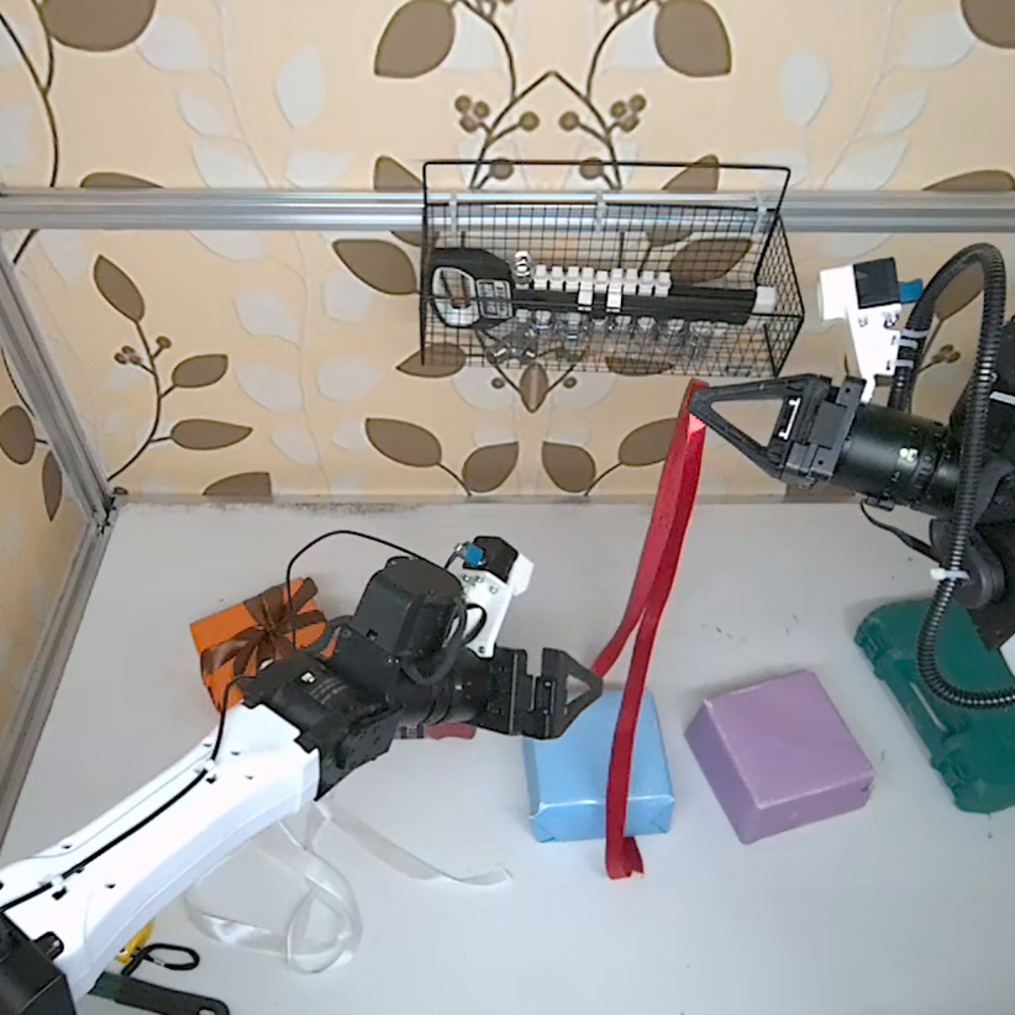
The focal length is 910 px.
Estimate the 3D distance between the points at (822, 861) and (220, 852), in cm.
67.5
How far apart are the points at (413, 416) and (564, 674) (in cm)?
57.9
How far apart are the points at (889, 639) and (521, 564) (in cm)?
53.2
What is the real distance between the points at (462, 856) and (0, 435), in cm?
70.1
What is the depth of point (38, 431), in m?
1.134
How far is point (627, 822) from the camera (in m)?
0.829
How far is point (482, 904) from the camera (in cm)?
88.8
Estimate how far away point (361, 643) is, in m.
0.605
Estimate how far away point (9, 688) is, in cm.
108.1
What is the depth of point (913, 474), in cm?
56.4
